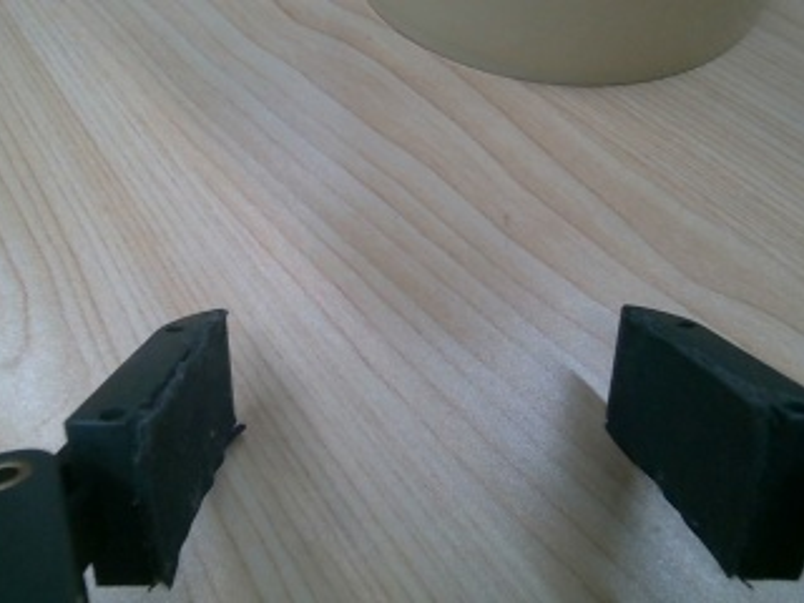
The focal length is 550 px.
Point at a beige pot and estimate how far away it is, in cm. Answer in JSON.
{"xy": [591, 43], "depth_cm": 14.1}
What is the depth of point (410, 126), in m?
0.143
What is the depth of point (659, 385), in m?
0.078
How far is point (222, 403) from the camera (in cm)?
8.3
